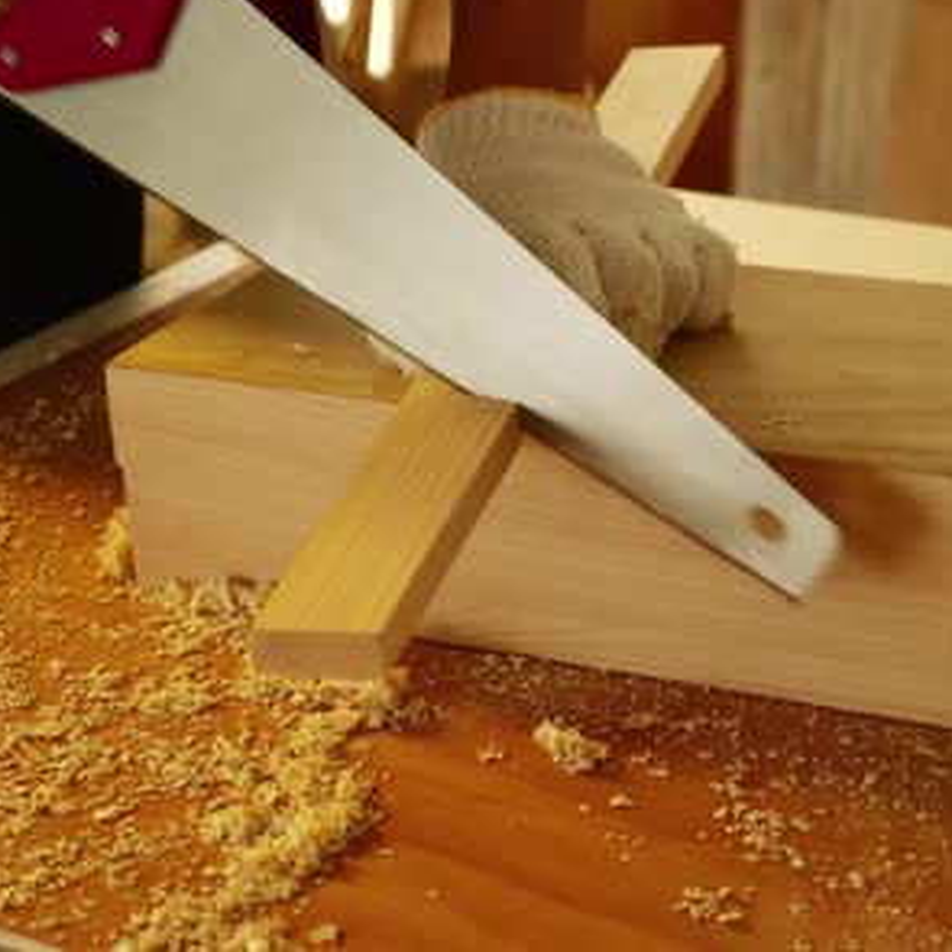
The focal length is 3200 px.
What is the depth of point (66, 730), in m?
1.194
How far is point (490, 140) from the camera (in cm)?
133.9
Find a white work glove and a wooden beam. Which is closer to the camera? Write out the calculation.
White work glove: at (584, 212), depth: about 128.1 cm
Wooden beam: at (445, 448), depth: about 115.8 cm
Comparison: 115.8 < 128.1
Answer: wooden beam
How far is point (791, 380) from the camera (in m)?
1.252
